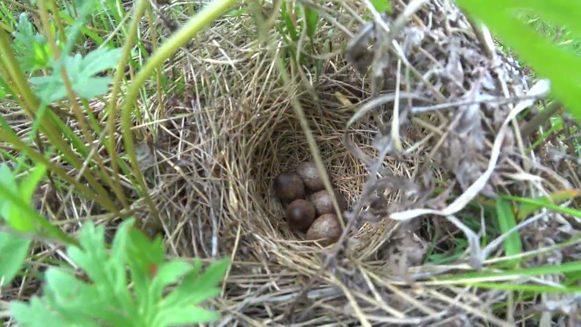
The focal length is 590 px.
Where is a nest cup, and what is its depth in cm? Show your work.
Pixel: (292, 153)
Endpoints: (251, 227), (340, 111)
Apparent size = sqrt((340 - 251)^2 + (227 - 111)^2) = 146 px
Actual size ≈ 8.0 cm
Depth = focal length * actual size / apparent size = 590 * 8.0 / 146 = 32.3 cm
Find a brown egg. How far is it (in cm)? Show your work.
Pixel: (325, 230)
Endpoints: (307, 239), (338, 222)
Apparent size = sqrt((338 - 307)^2 + (239 - 222)^2) = 35 px
Actual size ≈ 1.8 cm
Depth = focal length * actual size / apparent size = 590 * 1.8 / 35 = 30.3 cm
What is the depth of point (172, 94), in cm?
28.1
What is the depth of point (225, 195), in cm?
25.4
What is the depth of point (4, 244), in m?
0.181
